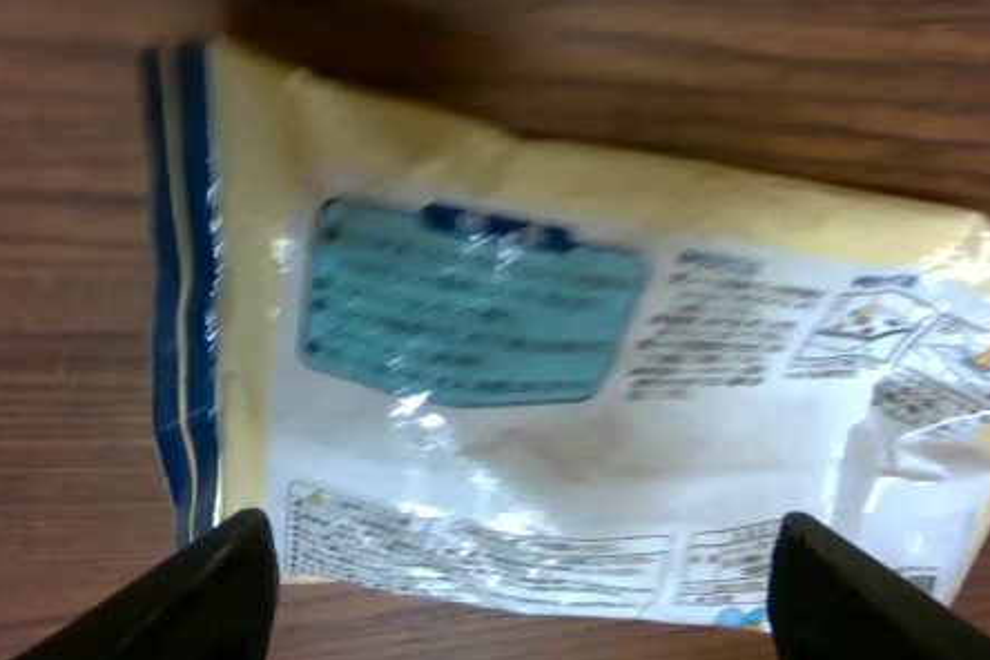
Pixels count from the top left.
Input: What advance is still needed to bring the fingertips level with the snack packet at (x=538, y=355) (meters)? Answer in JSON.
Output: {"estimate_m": 0.066}
